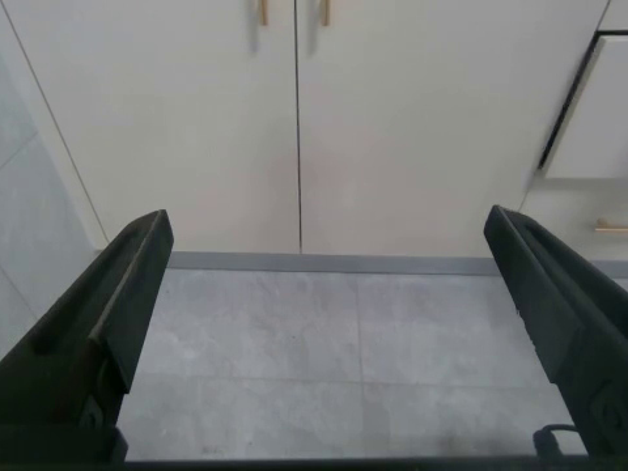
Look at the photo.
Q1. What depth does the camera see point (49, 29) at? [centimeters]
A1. 60.8

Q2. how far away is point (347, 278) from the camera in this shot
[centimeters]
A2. 103.1

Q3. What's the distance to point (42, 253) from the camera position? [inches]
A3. 28.9

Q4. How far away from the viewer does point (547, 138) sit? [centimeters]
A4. 74.1

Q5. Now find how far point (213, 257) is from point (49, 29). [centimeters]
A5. 56.0

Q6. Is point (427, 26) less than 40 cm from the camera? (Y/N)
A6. N

